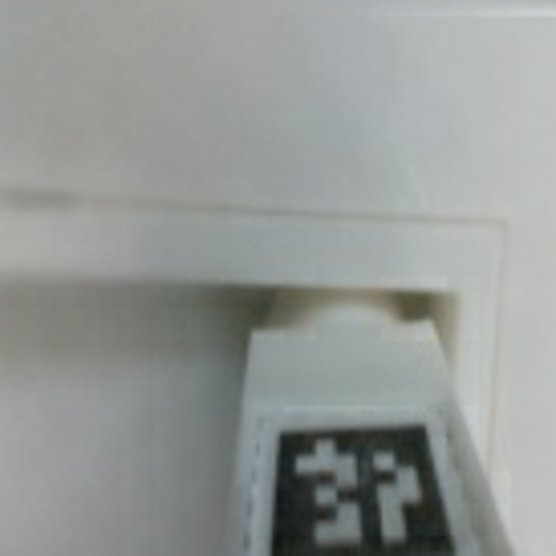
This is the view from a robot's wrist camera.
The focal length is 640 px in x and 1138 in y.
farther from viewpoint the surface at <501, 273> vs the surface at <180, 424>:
The surface at <180, 424>
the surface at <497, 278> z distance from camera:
4.2 inches
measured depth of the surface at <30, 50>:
4.1 inches
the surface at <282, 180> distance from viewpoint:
4.2 inches
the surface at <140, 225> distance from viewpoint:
4.2 inches
